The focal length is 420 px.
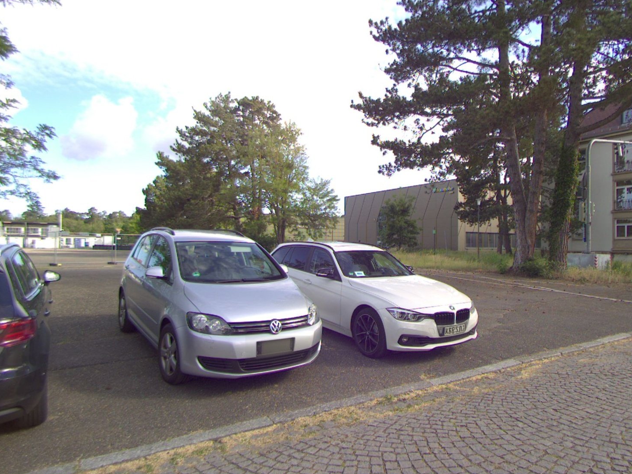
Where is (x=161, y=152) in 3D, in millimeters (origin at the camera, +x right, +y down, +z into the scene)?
(-16447, -8642, 46291)

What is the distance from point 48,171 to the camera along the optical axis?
13.0 metres

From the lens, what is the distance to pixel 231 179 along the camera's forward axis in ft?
140

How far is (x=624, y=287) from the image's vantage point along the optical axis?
12.8m

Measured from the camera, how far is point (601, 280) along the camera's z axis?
48.1 feet

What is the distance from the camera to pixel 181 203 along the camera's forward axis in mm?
46921

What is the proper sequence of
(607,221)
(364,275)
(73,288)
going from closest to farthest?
(364,275) → (73,288) → (607,221)

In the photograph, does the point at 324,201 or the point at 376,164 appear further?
the point at 324,201

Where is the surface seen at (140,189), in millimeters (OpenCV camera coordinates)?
(-29297, -7729, 72847)

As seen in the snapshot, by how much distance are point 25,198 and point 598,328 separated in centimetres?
1603

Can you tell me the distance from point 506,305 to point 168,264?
25.0 ft

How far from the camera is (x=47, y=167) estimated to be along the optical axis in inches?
537

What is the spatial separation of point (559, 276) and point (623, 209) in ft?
99.2

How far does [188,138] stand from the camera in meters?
49.9

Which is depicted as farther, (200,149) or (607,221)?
(200,149)

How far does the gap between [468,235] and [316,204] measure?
42613mm

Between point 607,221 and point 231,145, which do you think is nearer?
point 607,221

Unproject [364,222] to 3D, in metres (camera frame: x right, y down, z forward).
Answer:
(8.44, -2.50, 73.83)

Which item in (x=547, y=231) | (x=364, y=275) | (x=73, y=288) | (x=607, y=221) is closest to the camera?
(x=364, y=275)

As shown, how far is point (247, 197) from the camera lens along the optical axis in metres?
45.2

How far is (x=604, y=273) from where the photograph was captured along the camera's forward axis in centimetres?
1544

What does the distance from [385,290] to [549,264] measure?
15.1 m

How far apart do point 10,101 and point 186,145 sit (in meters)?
43.2
